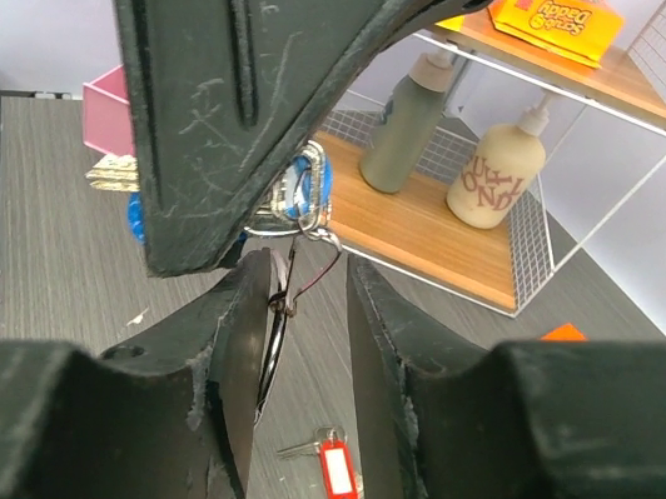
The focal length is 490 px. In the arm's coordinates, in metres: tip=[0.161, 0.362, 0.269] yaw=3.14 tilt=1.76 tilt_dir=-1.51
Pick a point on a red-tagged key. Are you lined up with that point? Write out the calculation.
Red-tagged key: at (333, 452)
Going straight down, the gripper lands at: (305, 266)
Error right in the picture ≈ 0.093 m
Error up in the picture ≈ 0.065 m (measured in the arm's xy plane; from this camera angle, the point appears below the landing spot)
Picture right, in the arm's axes = (cos(yaw), sin(yaw)) = (cos(3.14), sin(3.14)) = (-1.000, 0.002)
Picture up, in the arm's axes = (-sin(yaw), cos(yaw)) = (-0.002, -1.000)
Move = error right · picture right + error up · picture up = 0.093 · (-1.000, 0.002) + 0.065 · (-0.002, -1.000) = (-0.093, -0.065) m
Goal = tip + move = (0.161, 0.362) + (-0.093, -0.065) = (0.068, 0.297) m
Distance to move = √((-0.093)² + (-0.065)²) = 0.113 m
Lined up (within 0.02 m)? 0.113 ≥ 0.02, so no
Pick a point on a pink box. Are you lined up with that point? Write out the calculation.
Pink box: at (105, 101)
Going straight down, the gripper lands at: (305, 266)
Error right in the picture ≈ -0.165 m
Error up in the picture ≈ 0.340 m
Picture right, in the arm's axes = (cos(yaw), sin(yaw)) = (cos(3.14), sin(3.14)) = (-1.000, 0.002)
Picture up, in the arm's axes = (-sin(yaw), cos(yaw)) = (-0.002, -1.000)
Move = error right · picture right + error up · picture up = -0.165 · (-1.000, 0.002) + 0.340 · (-0.002, -1.000) = (0.164, -0.340) m
Goal = tip + move = (0.161, 0.362) + (0.164, -0.340) = (0.325, 0.022) m
Distance to move = √(0.164² + (-0.340)²) = 0.377 m
Lined up (within 0.02 m)? 0.377 ≥ 0.02, so no
